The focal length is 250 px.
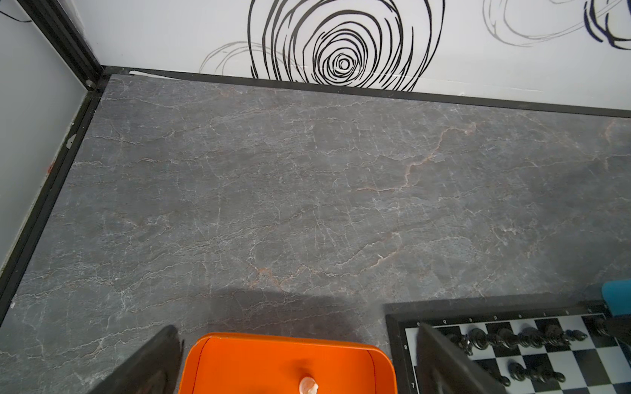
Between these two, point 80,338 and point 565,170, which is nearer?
point 80,338

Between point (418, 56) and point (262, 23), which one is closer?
point (262, 23)

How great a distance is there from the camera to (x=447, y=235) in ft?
1.19

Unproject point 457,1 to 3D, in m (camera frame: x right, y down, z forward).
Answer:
(0.204, -0.266, 0.377)

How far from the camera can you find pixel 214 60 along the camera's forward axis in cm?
42.6

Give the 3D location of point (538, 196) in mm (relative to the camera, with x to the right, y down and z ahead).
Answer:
(342, -2, 415)

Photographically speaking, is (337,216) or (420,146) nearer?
(337,216)

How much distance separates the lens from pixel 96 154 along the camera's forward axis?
325mm

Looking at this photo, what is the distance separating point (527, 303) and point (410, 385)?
0.19 m

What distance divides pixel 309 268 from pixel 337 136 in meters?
0.20

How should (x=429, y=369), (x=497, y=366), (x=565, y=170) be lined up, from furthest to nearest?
(x=565, y=170)
(x=497, y=366)
(x=429, y=369)

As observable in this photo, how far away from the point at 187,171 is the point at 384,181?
281mm

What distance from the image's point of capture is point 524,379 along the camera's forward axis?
0.29 m

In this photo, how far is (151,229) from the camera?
299 mm

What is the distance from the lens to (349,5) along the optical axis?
374mm

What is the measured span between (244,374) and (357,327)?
12.9 centimetres

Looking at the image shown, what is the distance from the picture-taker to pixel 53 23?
0.33 meters

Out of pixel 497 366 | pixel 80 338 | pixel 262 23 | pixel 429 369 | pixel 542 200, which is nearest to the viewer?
pixel 429 369

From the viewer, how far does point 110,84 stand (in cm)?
37.4

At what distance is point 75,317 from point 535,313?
515 millimetres

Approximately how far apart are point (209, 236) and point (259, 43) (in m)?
0.30

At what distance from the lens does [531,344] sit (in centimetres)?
28.9

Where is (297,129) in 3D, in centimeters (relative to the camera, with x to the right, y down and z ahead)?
(-3.0, -10.0, 39.5)
